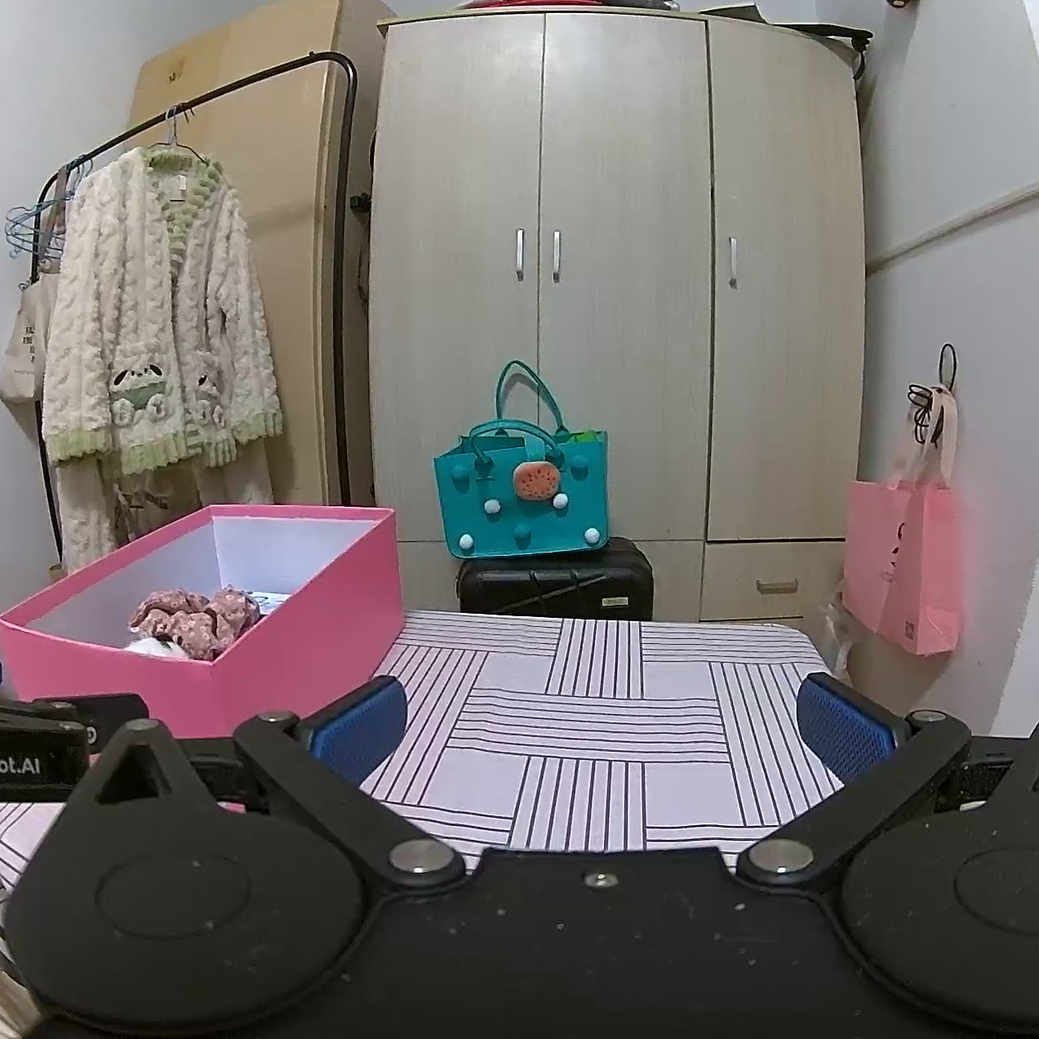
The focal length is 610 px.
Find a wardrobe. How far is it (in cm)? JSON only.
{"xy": [618, 305], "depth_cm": 115.2}
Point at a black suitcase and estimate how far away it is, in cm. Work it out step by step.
Pixel: (557, 587)
Edge pixels: (457, 573), (654, 580)
Size in pixels = sqrt((654 - 457)^2 + (580 - 573)^2) = 197 px
Real size: about 35.4 cm
Distance = focal length * real size / size in pixels = 610 * 35.4 / 197 = 109.6 cm
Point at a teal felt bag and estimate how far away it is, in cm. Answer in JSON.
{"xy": [521, 485], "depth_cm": 104.1}
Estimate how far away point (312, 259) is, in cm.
116.8
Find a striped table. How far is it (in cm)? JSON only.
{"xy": [593, 738], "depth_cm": 38.7}
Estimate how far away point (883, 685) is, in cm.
110.4
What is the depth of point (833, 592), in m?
1.310
